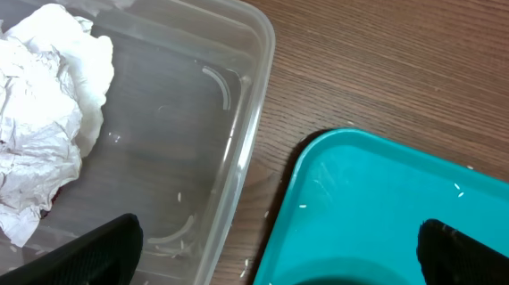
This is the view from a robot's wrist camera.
Moving straight along its axis, the tool tip reaches the level of the teal tray at pixel column 371, row 186 after 141 millimetres.
The teal tray at pixel column 371, row 186 is positioned to the gripper's right.
